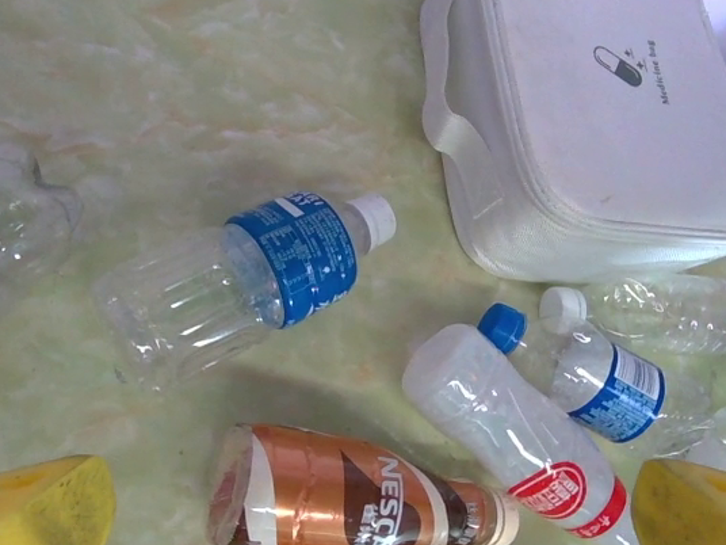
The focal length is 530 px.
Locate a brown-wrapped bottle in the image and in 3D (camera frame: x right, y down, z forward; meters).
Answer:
(340, 496), at (-0.010, 0.097, 0.227)

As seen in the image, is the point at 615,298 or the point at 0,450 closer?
the point at 0,450

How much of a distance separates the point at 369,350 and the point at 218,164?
0.478 feet

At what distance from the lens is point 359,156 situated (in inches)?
14.50

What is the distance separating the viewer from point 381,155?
1.231ft

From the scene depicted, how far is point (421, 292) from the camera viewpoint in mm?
349

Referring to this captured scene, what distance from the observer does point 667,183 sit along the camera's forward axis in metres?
0.34

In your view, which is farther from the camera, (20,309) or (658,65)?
(658,65)

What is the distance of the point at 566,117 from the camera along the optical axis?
0.32 metres

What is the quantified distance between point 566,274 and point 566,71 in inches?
5.19

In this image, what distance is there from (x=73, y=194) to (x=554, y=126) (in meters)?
0.26

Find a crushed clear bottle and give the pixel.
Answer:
(664, 316)

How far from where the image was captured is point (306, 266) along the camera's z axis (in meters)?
0.26

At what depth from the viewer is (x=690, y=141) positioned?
0.36 m

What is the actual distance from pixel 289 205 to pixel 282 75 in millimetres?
141

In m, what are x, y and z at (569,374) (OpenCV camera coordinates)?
(0.125, 0.062, 0.319)

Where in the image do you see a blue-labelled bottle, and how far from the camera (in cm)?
(245, 288), 24.8 cm

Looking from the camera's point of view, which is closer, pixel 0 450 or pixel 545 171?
pixel 0 450

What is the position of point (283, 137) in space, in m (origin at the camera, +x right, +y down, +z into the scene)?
(-0.052, -0.088, 0.351)

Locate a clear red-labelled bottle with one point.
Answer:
(515,435)

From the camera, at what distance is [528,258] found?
34.4 centimetres
